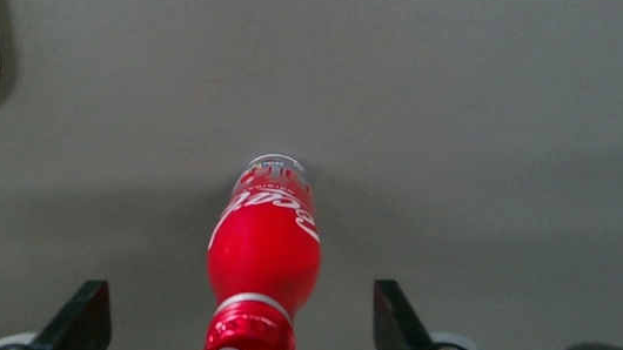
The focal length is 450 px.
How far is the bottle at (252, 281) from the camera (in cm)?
17.3
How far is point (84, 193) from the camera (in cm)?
31.1
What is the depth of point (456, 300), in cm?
31.5
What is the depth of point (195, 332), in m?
0.325
